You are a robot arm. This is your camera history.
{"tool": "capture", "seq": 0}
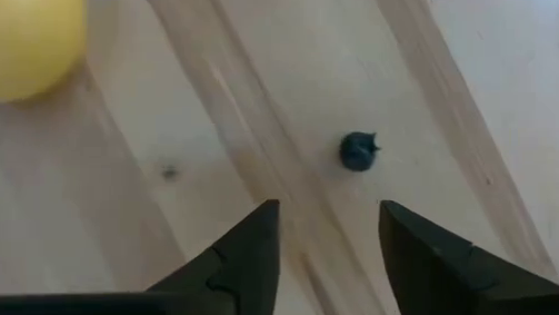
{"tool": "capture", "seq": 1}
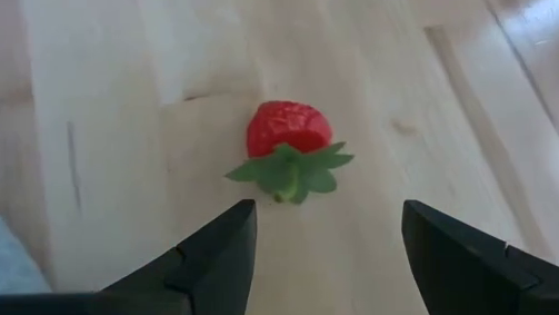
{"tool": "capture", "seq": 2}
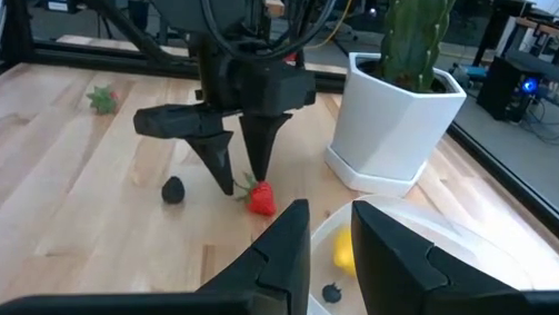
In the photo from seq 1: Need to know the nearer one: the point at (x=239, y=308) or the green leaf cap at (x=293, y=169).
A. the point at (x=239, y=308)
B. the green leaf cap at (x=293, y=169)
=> A
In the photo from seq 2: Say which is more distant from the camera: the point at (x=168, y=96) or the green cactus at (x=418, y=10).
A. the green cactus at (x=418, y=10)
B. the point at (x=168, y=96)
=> B
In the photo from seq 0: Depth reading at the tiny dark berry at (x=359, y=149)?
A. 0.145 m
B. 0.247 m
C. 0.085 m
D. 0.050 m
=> A
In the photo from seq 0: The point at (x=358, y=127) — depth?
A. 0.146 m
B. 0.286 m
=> A
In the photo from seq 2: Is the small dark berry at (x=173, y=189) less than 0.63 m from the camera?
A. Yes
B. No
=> A
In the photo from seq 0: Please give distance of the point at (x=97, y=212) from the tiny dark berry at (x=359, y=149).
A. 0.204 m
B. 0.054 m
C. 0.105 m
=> C
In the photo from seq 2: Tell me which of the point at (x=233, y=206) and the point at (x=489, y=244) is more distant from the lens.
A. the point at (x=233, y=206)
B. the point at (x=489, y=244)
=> A
